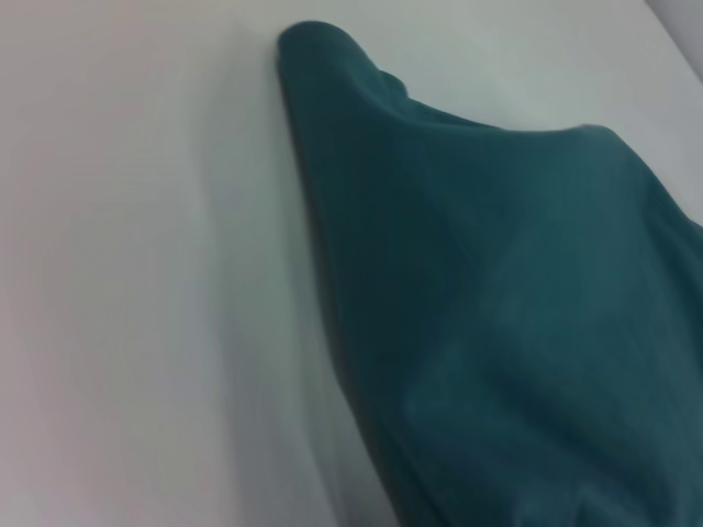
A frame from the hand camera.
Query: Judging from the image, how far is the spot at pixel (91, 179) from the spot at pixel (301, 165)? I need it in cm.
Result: Around 8.7 cm
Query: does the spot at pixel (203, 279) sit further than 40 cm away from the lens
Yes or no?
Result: No
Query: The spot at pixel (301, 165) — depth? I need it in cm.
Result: Around 26.8 cm
